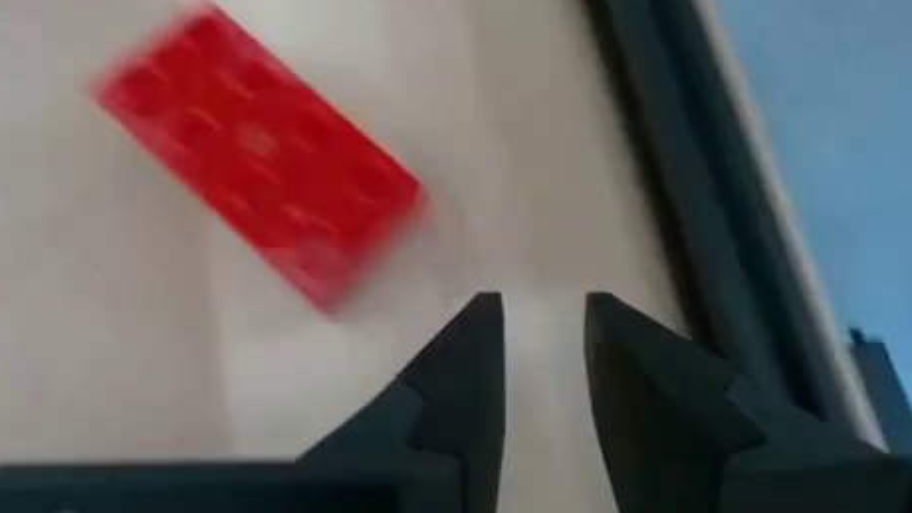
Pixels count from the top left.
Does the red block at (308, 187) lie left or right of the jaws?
Left.
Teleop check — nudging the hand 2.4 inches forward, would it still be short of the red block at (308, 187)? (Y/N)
N.
